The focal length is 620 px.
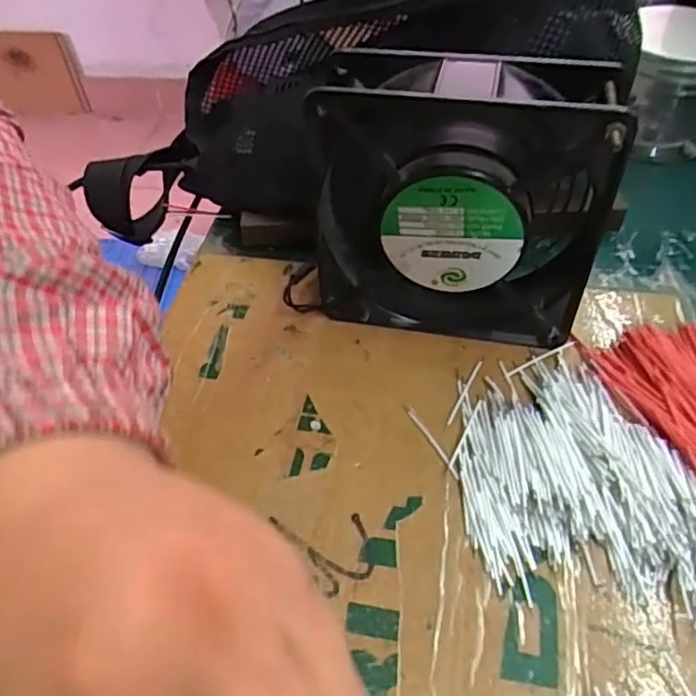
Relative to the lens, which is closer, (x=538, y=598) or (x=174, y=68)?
(x=538, y=598)

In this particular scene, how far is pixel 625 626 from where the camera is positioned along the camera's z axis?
21.5cm

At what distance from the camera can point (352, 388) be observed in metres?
0.291

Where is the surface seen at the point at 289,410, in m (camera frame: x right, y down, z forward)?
(-0.027, 0.028, 0.283)

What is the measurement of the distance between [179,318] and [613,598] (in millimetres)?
235

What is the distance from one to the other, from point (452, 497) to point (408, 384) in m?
0.061

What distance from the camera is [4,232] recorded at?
0.238 m

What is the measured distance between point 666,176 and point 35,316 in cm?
37.4

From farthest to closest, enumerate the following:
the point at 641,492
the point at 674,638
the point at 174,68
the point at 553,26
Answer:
the point at 174,68
the point at 553,26
the point at 641,492
the point at 674,638

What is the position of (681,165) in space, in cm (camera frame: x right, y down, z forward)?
(21.4, -11.7, 39.9)

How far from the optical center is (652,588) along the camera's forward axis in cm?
22.1

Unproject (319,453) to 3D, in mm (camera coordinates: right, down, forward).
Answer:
(-12, 46, 269)

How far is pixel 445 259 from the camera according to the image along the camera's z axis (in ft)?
0.901

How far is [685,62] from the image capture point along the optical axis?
355 millimetres

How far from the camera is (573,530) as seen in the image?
234mm

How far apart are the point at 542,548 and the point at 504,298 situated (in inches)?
4.85

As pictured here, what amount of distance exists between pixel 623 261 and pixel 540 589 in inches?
7.89

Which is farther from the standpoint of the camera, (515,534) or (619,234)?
(619,234)

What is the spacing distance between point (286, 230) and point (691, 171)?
26.2cm

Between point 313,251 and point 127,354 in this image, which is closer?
point 127,354

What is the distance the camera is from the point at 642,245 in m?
0.350

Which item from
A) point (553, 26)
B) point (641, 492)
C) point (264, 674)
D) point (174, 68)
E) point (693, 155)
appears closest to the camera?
point (264, 674)

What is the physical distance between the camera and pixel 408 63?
0.250 metres
